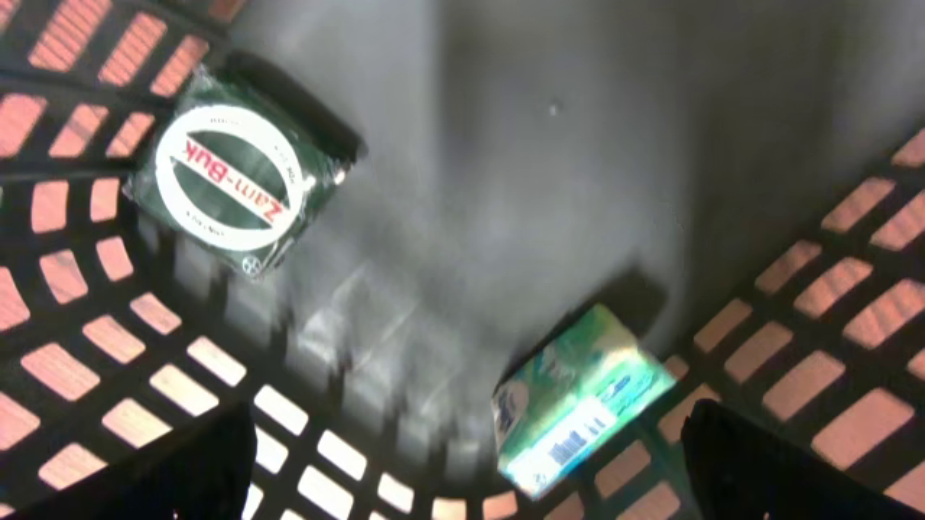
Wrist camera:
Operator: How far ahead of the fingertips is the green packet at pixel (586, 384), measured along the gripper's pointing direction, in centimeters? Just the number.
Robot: 7.7
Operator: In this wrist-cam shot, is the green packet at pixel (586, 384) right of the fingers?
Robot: Yes
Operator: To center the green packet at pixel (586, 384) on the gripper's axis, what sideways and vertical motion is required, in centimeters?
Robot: right 4.9 / down 5.6
